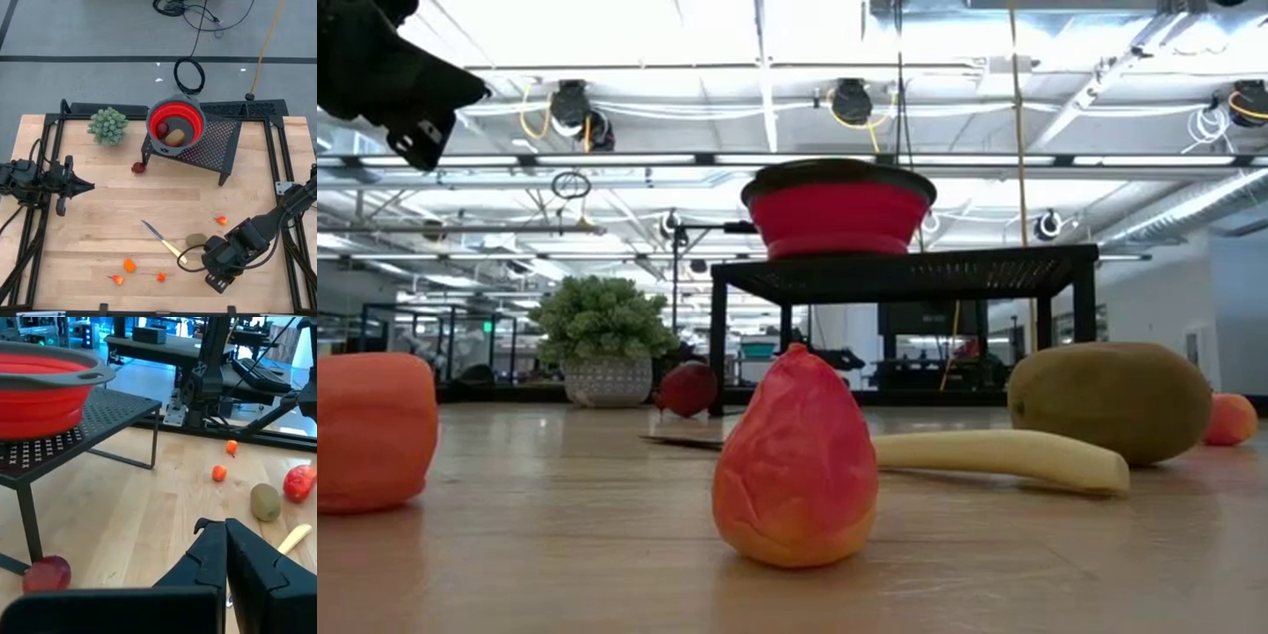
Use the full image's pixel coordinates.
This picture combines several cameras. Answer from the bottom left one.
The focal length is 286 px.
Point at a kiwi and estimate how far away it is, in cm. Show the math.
Pixel: (266, 503)
Edge pixels: (266, 483), (266, 521)
Span in the image = 521 - 483 = 38 px
Real span: about 6.6 cm
Distance from the camera = focal length * real span / span in the image = 286 * 6.6 / 38 = 49.7 cm
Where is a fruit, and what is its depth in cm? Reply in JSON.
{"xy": [298, 482], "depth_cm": 53.1}
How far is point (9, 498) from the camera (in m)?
0.44
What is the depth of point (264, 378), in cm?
109.2
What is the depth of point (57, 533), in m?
0.39
